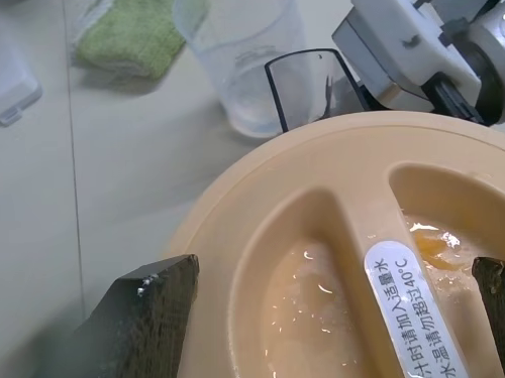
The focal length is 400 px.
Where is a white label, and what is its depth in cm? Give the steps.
Position in the image: (418, 325)
Edge pixels: (390, 336), (442, 317)
Size in pixels = √((442 − 390)² + (336 − 317)²) = 55 px
Physical size ≈ 1.3 cm
Distance from the camera = focal length × physical size ÷ size in pixels = 400 × 1.3 ÷ 55 = 9.5 cm
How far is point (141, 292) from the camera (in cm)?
7.0
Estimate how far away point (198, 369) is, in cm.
9.2
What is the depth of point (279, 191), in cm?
11.1
